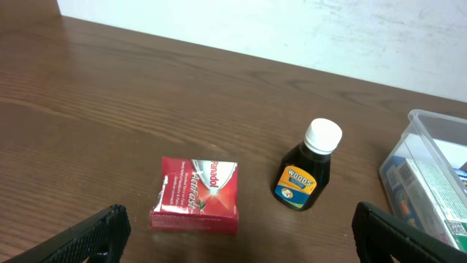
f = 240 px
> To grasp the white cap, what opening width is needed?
Looks like 1.2 in.
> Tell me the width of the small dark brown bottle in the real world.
It's about 1.9 in across.
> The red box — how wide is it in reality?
Maybe 3.0 in.
